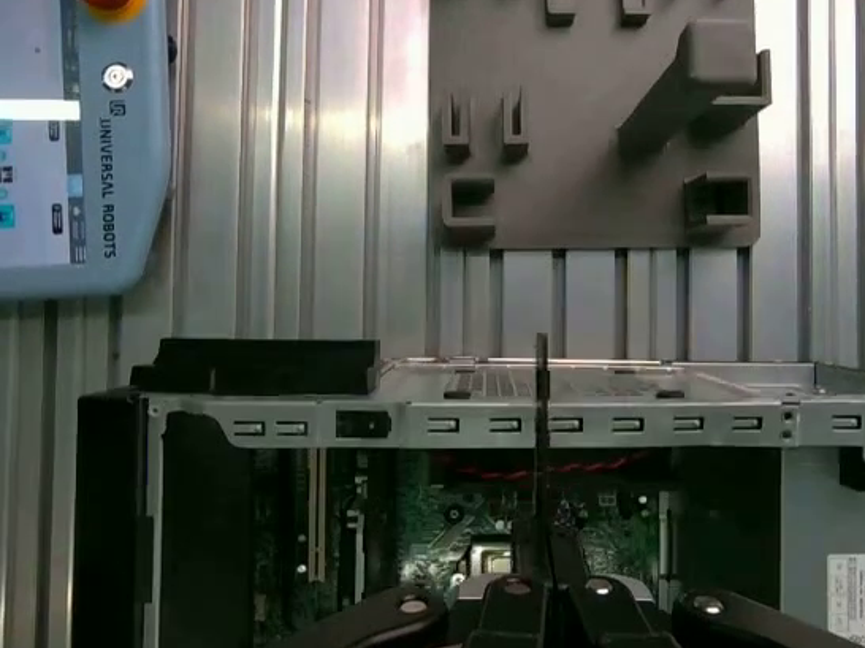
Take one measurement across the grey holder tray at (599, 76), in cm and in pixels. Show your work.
Actual size ≈ 20.2 cm
Edge pixels: (431, 75), (769, 75)
Size in the image = 769 − 431 = 338 px
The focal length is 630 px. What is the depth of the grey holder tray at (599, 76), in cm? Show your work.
Distance = focal length × actual size ÷ size in the image = 630 × 20.2 ÷ 338 = 37.7 cm
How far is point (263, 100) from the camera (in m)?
0.394
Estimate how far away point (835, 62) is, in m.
0.405
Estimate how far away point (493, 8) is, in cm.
39.4
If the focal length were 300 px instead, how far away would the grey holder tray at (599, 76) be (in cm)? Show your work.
Distance = focal length × actual size ÷ size in the image = 300 × 20.2 ÷ 338 = 17.9 cm
